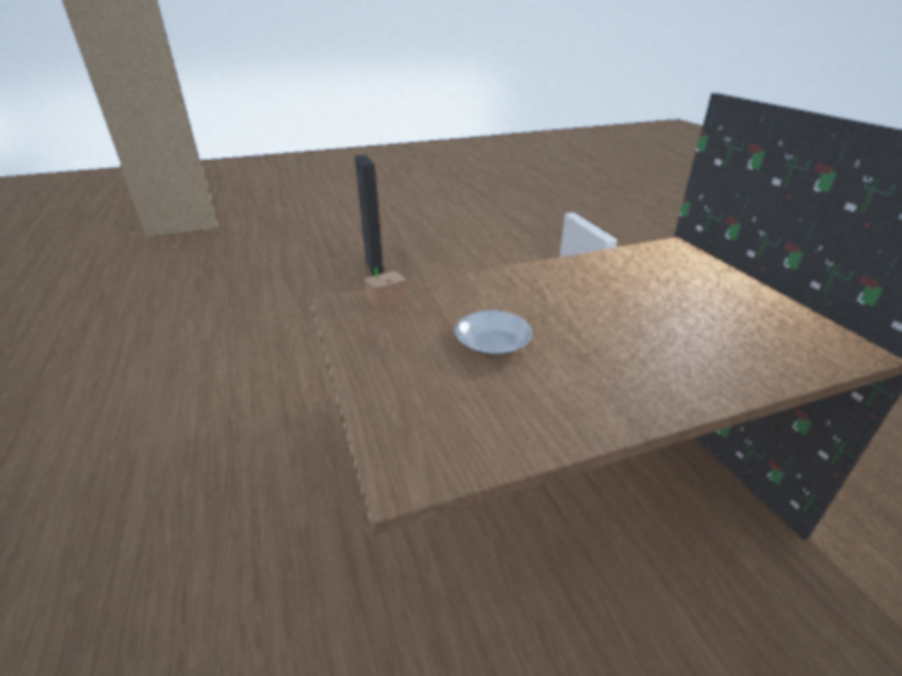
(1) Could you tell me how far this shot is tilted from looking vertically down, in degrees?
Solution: 56
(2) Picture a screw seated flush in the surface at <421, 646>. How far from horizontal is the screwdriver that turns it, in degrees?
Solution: 90
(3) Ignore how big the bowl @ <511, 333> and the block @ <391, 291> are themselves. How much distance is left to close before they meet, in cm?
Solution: 19.3
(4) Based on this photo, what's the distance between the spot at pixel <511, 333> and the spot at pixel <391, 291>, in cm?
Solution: 32.0
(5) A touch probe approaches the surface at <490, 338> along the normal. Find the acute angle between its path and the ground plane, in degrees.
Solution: 89
